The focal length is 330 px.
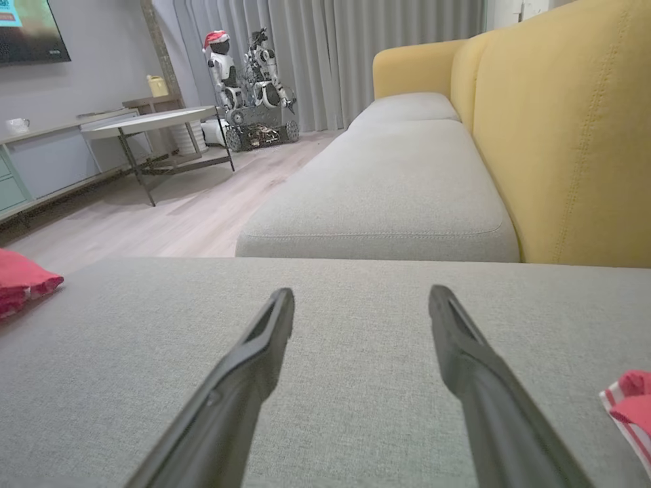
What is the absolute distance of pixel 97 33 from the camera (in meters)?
2.827

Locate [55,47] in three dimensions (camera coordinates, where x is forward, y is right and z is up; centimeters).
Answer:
(243.7, -182.2, 132.5)

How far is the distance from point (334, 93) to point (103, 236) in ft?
8.872

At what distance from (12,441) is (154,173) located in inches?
107.49

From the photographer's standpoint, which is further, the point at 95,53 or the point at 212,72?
the point at 212,72

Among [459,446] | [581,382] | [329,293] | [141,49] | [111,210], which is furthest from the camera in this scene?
[141,49]

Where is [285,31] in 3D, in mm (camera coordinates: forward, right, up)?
(3515, -386, 2112)

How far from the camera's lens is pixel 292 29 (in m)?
3.486

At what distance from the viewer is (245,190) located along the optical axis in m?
2.186

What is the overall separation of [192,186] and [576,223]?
7.763 ft

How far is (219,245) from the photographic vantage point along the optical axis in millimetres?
1489

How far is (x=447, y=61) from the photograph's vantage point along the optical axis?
95.59 inches

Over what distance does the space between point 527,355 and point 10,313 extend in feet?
2.110

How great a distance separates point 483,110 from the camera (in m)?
1.120

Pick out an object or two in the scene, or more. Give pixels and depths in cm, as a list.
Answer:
- yellow backrest [600,135]: 40.2 cm

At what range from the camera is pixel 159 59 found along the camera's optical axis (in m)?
3.273

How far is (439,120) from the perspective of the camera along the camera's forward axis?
4.629 ft

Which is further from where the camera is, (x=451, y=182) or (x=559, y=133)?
(x=451, y=182)
